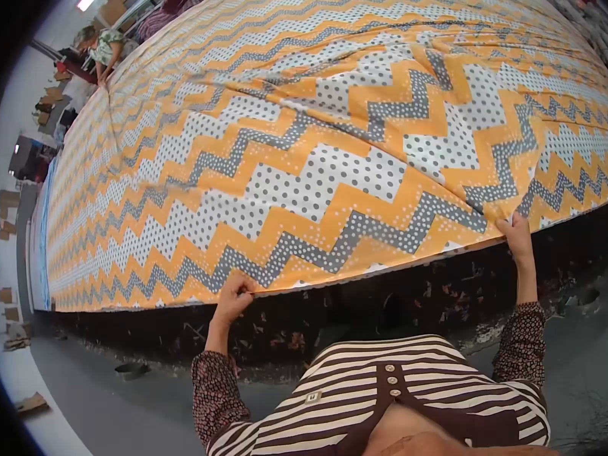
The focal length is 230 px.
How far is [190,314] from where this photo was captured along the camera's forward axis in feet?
4.62

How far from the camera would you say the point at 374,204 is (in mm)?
448

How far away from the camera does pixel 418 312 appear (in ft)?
3.61

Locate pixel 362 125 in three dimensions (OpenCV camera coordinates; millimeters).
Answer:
(131, -243, 497)

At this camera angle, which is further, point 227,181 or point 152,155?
point 152,155

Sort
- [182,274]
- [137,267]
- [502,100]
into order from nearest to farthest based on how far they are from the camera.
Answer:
[502,100], [182,274], [137,267]

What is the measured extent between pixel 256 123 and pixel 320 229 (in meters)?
0.33

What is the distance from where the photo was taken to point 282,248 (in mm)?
504

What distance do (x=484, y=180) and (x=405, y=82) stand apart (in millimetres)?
294

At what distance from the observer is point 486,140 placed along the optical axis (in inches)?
15.72

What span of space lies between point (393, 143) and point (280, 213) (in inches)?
11.75

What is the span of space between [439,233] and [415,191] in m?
0.10

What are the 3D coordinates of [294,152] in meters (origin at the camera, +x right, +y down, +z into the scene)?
(-0.022, -0.166, 0.495)

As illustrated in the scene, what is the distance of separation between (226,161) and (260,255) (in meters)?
0.25

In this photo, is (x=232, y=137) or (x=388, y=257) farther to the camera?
(x=232, y=137)

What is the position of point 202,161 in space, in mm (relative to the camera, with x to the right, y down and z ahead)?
(-280, -182, 580)

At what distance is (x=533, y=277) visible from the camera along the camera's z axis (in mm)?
271

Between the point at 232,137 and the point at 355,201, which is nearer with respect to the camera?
the point at 355,201

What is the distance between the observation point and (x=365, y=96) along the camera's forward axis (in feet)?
1.56

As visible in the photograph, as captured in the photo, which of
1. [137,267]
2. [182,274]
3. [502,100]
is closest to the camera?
[502,100]

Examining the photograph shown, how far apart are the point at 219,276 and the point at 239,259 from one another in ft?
0.26

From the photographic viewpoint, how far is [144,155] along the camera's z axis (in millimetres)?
714

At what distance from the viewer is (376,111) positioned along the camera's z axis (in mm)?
476
